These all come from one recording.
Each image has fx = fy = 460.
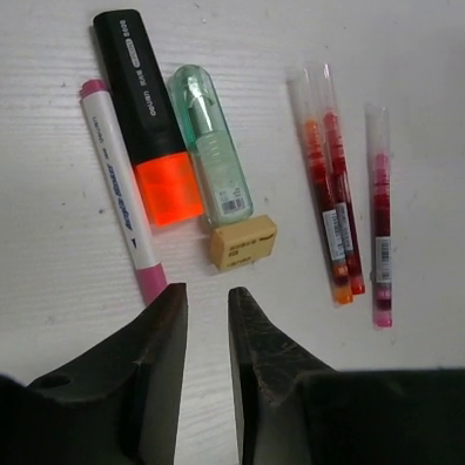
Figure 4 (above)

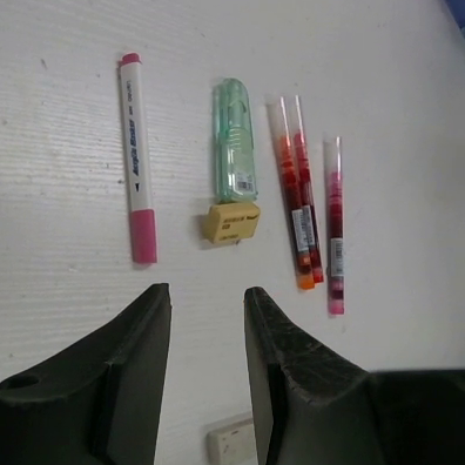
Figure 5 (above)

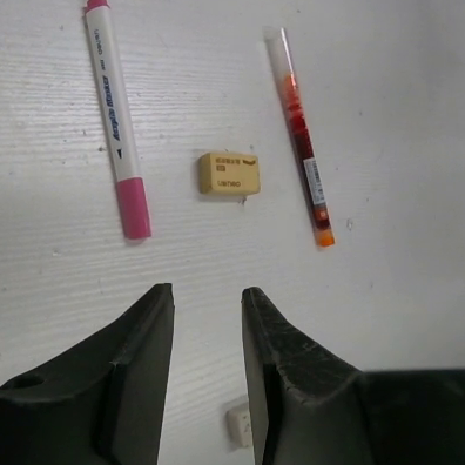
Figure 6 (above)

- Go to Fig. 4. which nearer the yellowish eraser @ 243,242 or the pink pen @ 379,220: The yellowish eraser.
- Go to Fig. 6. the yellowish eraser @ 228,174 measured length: 1.4 inches.
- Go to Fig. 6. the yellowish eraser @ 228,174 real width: 0.9 inches.
